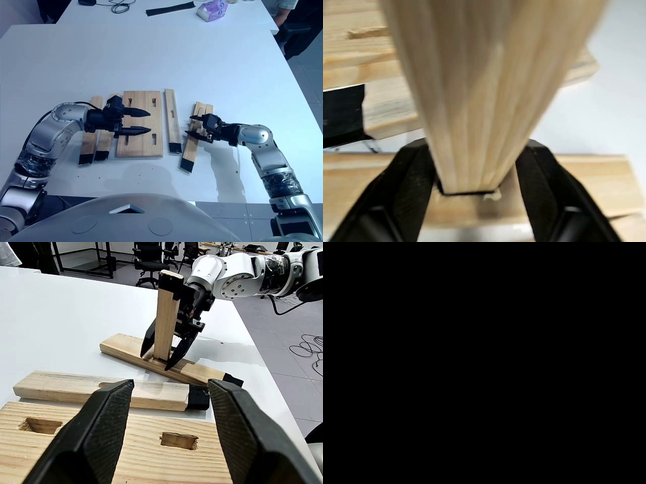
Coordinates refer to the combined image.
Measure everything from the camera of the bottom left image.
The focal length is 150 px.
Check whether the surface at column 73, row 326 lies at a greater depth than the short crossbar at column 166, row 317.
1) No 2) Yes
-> 2) Yes
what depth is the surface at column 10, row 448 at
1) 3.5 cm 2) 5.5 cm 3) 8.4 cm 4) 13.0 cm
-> 4) 13.0 cm
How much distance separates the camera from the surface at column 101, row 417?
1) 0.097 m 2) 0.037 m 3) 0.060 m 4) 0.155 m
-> 3) 0.060 m
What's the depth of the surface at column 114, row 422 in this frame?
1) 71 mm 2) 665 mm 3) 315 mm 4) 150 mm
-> 1) 71 mm
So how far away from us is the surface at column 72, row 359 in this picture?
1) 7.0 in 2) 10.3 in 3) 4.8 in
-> 2) 10.3 in
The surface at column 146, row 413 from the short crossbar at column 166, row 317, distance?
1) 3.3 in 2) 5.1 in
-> 2) 5.1 in
